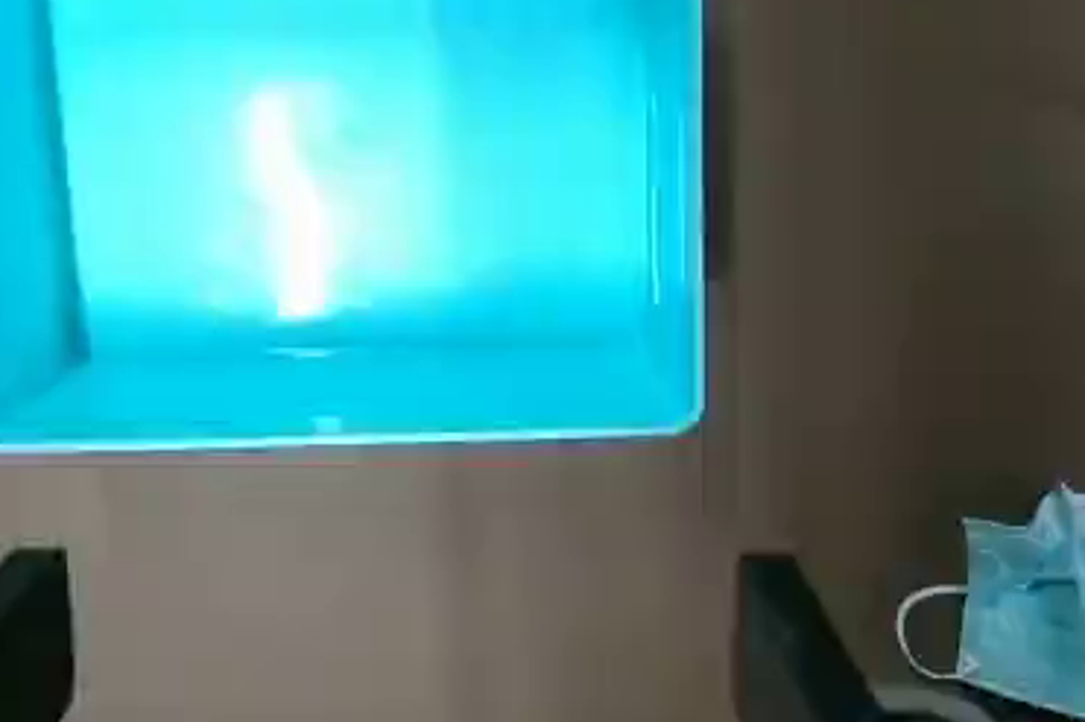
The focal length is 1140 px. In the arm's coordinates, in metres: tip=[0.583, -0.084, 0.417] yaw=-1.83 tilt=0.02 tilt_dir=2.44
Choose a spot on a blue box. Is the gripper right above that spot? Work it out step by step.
Blue box: pixel (311, 156)
Going straight down, the gripper lands at: (474, 184)
Offset right in the image ~ -0.081 m
Offset up in the image ~ 0.015 m
Image right, in the arm's axes = (cos(yaw), sin(yaw)) = (cos(-1.83), sin(-1.83)) = (-0.256, -0.967)
Image up, in the arm's axes = (-sin(yaw), cos(yaw)) = (0.967, -0.256)
Move = offset right * image right + offset up * image up = -0.081 * (-0.256, -0.967) + 0.015 * (0.967, -0.256) = (0.035, 0.074) m
Goal = tip + move = (0.583, -0.084) + (0.035, 0.074) = (0.618, -0.010) m
Length of the move = sqrt(0.035**2 + 0.074**2) = 0.082 m
Lined up (within 0.02 m)? 0.082 >= 0.02, so no
